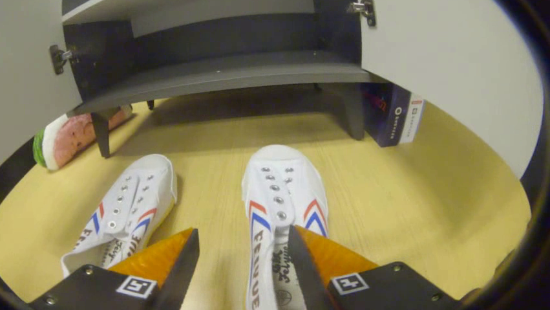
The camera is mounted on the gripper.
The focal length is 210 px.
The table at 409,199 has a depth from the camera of 8.5 inches.
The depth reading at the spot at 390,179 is 9.7 inches.
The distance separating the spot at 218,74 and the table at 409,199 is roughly 12.5 inches.
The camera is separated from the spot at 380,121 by 11.6 inches.
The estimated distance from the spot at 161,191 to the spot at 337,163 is 8.8 inches.
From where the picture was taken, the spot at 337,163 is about 11.0 inches away.
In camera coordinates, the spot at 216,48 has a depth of 16.9 inches.
